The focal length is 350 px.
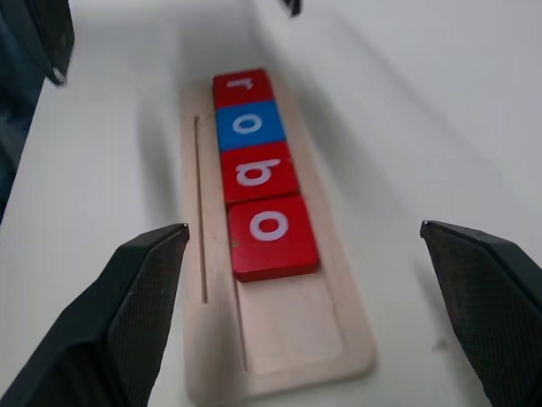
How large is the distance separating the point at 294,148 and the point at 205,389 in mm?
107

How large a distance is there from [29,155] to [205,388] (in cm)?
16.3

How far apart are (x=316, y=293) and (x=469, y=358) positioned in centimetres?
5.6

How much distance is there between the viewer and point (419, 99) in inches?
7.33

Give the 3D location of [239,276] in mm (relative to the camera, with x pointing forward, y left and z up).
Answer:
(125, 11, -26)

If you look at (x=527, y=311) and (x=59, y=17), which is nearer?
(x=527, y=311)

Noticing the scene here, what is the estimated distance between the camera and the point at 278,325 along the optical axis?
12.1 cm

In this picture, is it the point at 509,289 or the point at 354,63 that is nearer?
the point at 509,289

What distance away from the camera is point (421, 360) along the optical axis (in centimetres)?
11.3

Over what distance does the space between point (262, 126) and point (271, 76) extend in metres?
0.057

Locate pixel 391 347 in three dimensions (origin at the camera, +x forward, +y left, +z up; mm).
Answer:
(116, -40, -48)

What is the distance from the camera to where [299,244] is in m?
0.127

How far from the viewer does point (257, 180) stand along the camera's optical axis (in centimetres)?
14.4

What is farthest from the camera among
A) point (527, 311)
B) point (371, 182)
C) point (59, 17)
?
point (371, 182)

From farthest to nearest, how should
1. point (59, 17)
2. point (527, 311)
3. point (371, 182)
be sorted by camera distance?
point (371, 182) > point (59, 17) > point (527, 311)

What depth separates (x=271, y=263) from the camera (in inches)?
4.88

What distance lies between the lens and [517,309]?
65 millimetres

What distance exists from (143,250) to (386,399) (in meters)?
0.089

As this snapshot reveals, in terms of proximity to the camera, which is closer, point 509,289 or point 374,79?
point 509,289

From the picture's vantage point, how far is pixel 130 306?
2.48 inches

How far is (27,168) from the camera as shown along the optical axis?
0.605 ft

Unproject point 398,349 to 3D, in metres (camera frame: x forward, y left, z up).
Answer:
(0.116, -0.043, -0.049)
